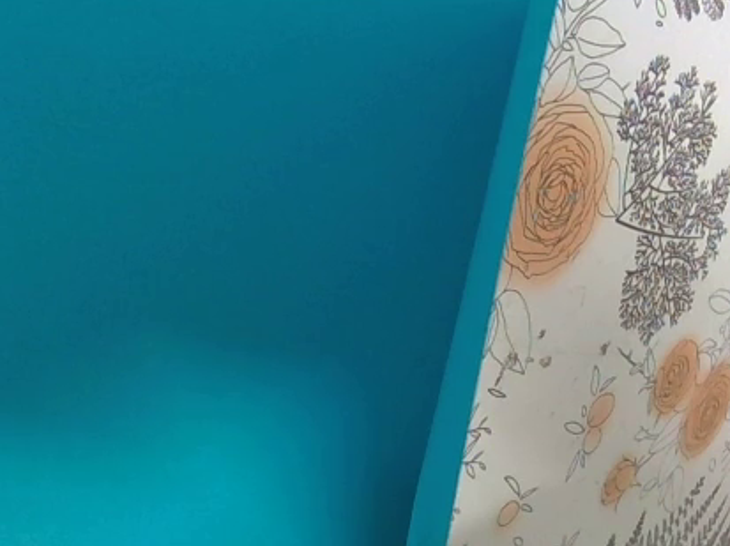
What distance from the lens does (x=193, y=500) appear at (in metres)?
0.111

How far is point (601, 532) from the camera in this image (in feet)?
0.740

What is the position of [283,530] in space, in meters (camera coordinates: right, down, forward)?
(-0.014, 0.046, 0.121)

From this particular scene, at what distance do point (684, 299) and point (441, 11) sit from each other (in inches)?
5.48

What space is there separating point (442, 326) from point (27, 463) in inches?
2.78

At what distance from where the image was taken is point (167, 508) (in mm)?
109

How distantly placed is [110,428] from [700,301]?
187 mm

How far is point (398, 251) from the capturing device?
119mm

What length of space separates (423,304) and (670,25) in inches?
3.81

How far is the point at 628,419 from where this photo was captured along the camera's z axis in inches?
8.34

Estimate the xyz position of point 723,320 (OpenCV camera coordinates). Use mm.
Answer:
(125, 17, 235)

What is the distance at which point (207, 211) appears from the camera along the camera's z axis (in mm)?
100

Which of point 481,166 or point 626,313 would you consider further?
point 626,313

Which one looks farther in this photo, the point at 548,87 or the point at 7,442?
the point at 548,87

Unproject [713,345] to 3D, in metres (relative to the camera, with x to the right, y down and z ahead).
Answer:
(0.122, 0.025, 0.235)

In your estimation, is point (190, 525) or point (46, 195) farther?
point (190, 525)

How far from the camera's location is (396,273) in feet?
0.394

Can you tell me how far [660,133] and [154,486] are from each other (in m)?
0.144

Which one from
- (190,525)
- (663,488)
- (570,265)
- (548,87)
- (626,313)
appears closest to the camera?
(190,525)

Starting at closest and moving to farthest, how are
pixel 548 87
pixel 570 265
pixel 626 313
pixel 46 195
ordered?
pixel 46 195 < pixel 548 87 < pixel 570 265 < pixel 626 313

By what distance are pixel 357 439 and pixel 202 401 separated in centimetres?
3.1

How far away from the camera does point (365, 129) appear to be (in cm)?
11.1

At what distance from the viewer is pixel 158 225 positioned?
0.097 m
